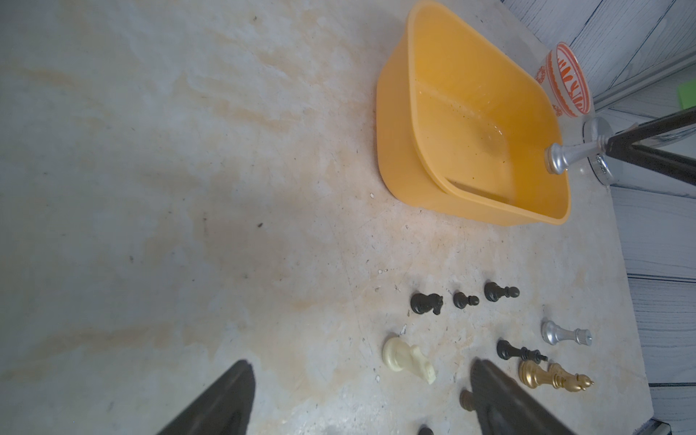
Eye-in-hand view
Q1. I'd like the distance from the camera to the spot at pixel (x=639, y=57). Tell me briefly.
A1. Maybe 53 cm.

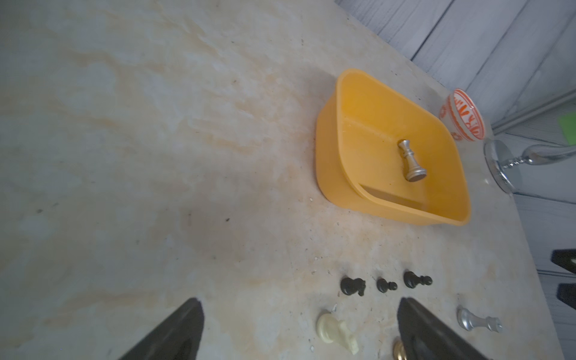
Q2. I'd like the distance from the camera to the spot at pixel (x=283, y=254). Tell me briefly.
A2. Maybe 21 cm.

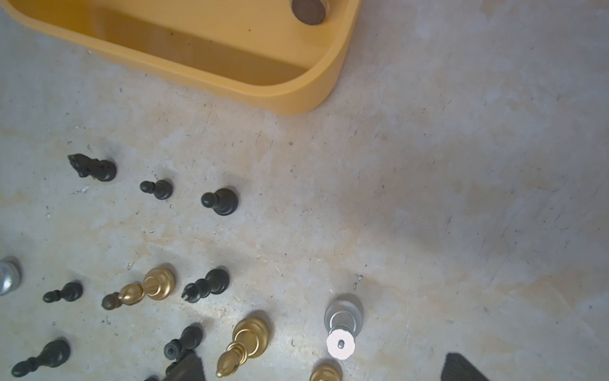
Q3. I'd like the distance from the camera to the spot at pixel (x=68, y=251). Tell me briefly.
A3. Maybe 25 cm.

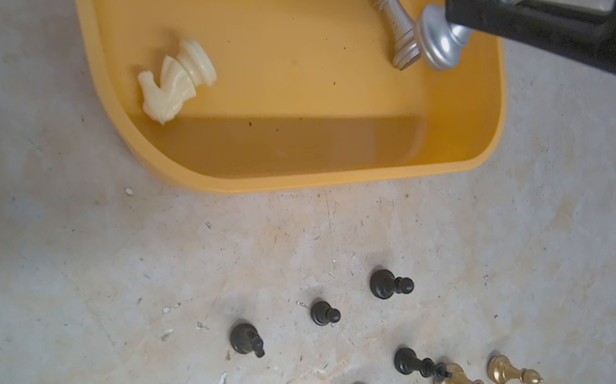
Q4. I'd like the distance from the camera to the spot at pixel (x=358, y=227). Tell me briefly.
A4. Maybe 27 cm.

